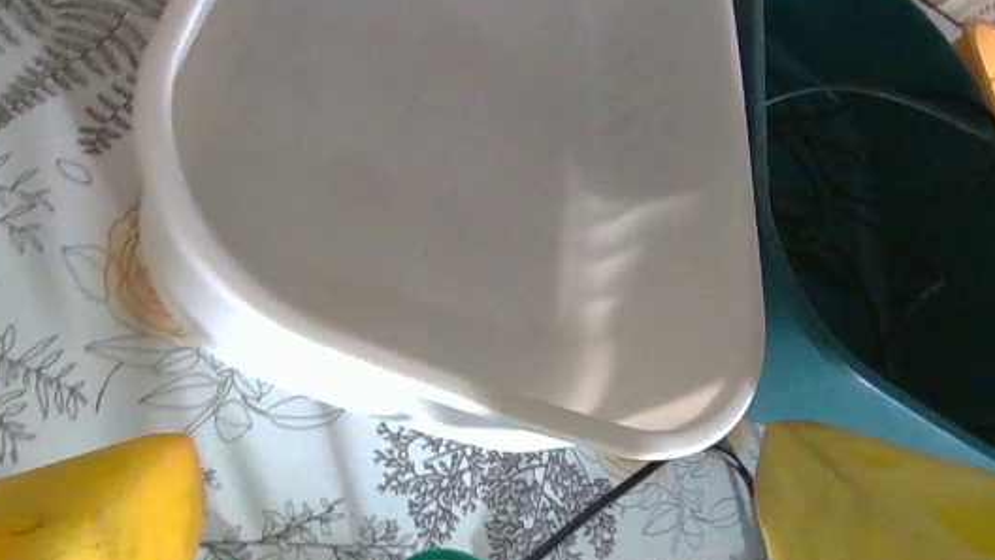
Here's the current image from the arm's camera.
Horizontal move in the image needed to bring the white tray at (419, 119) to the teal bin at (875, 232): right.
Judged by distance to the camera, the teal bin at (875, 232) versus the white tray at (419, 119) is farther.
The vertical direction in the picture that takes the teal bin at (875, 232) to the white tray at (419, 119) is up.
